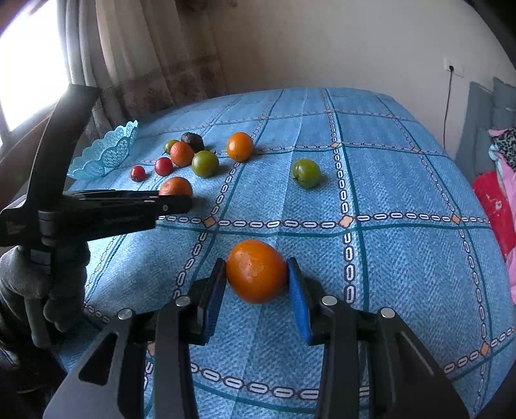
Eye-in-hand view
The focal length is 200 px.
Moving the green tomato at (305, 170) over to the large orange at (181, 153) requires a horizontal shift in the frame to the left.
Left/right direction to push the light blue lattice basket at (108, 151) to the green tomato at (305, 170): right.
toward the light blue lattice basket at (108, 151), the camera-relative depth direction for the green tomato at (305, 170): farther
